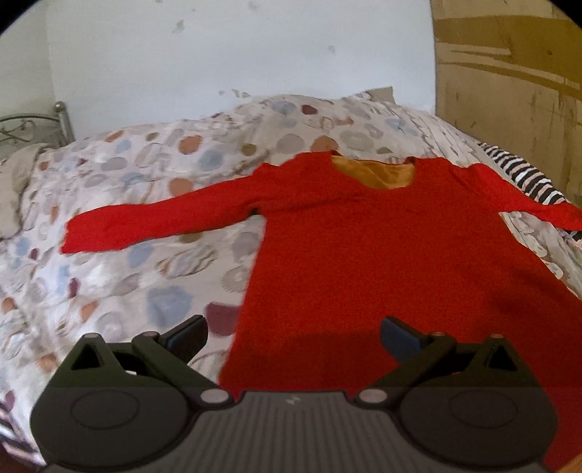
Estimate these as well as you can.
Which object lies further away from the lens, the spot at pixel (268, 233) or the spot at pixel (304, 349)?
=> The spot at pixel (268, 233)
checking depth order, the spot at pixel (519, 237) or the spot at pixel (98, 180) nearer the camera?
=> The spot at pixel (519, 237)
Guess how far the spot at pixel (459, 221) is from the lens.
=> 32.6 centimeters
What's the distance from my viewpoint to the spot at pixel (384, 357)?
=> 21.0 centimeters
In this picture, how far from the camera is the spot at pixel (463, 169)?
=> 43.6 centimeters
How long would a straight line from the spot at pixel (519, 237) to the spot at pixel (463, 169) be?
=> 19.3 centimeters
